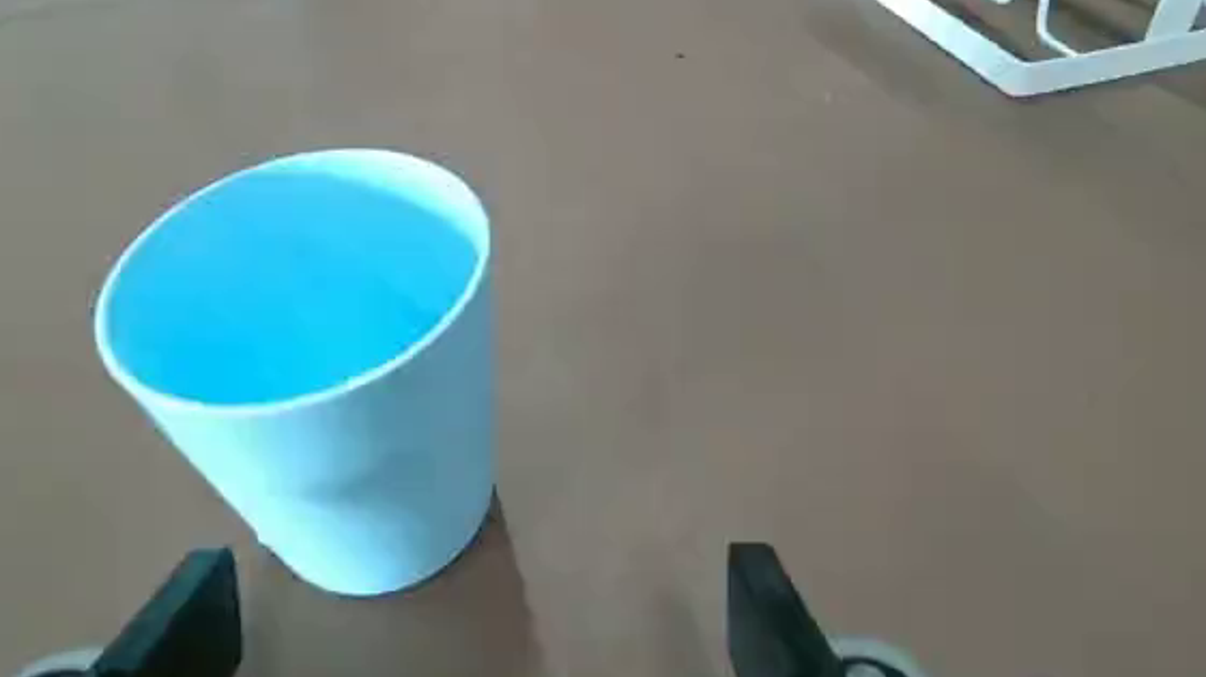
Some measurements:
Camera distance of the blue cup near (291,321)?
Somewhere near 8.0 inches.
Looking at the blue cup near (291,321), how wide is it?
About 2.7 inches.
